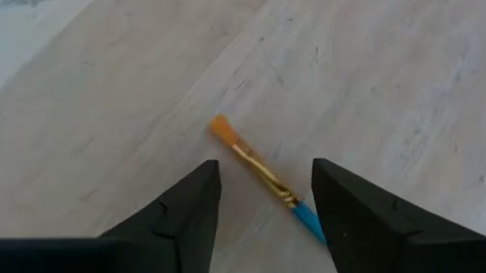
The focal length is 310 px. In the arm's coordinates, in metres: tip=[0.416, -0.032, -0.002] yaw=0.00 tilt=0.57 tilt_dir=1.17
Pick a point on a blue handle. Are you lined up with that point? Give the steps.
Blue handle: pixel (303, 211)
Spot straight below the gripper: (261, 169)
Error right in the picture ≈ 0.015 m
Error up in the picture ≈ -0.016 m
Picture right, in the arm's axes = (cos(yaw), sin(yaw)) = (cos(0.00), sin(0.00)) = (1.000, 0.000)
Picture up, in the arm's axes = (-sin(yaw), cos(yaw)) = (0.000, 1.000)
Move = error right × picture right + error up × picture up = 0.015 × (1.000, 0.000) + (-0.016) × (0.000, 1.000) = (0.015, -0.016) m
New position = tip + move = (0.416, -0.032) + (0.015, -0.016) = (0.431, -0.048) m
Length of the move = √(0.015² + (-0.016)²) = 0.022 m
Lined up (within 0.02 m)? 0.022 ≥ 0.02, so no
